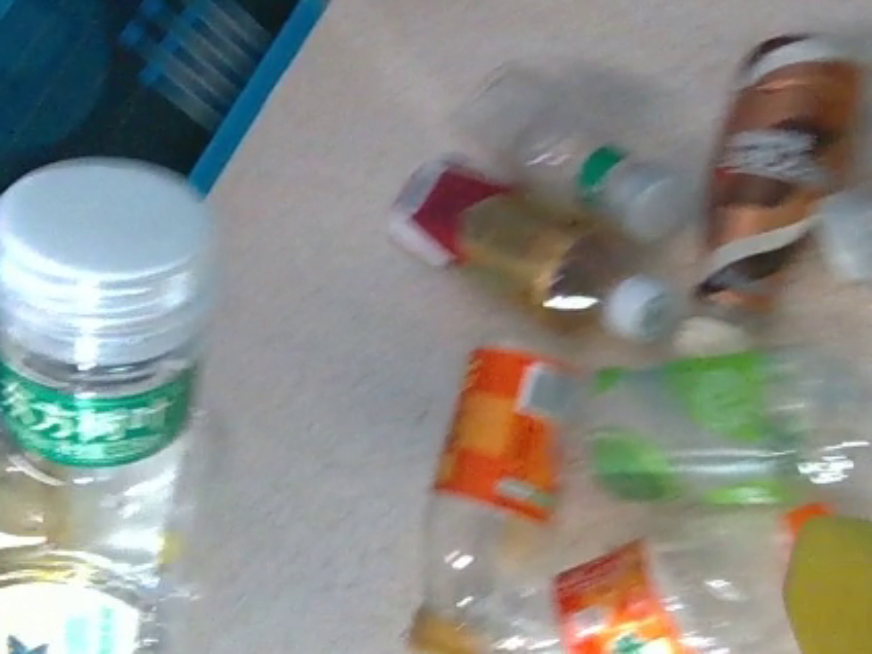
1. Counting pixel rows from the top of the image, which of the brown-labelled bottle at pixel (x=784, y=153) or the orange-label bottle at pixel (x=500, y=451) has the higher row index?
the orange-label bottle
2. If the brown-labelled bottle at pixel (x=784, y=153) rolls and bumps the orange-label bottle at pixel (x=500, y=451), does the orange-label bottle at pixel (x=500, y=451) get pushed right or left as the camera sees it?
left
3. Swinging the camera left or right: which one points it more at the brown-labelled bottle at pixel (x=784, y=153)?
right
